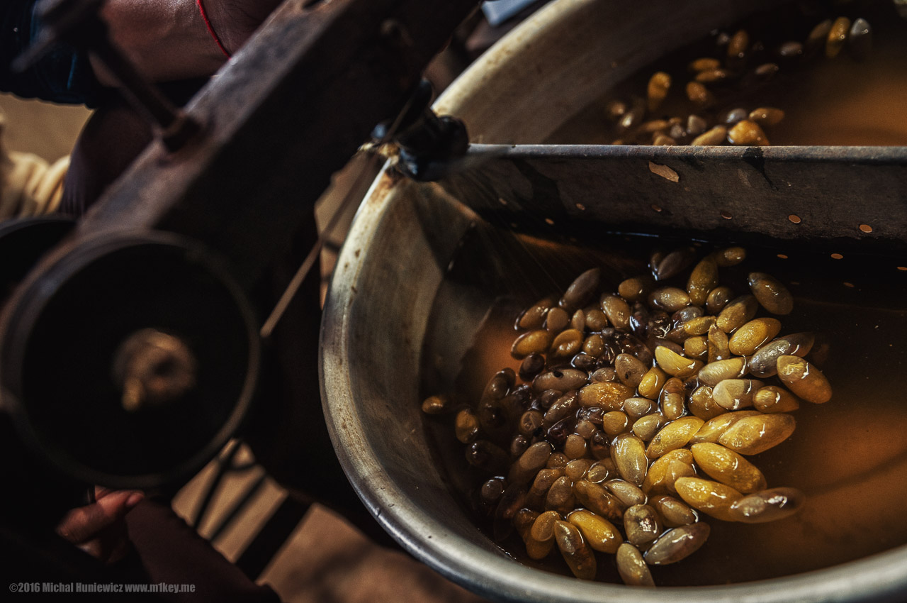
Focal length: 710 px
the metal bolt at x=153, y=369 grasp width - 1.2 in
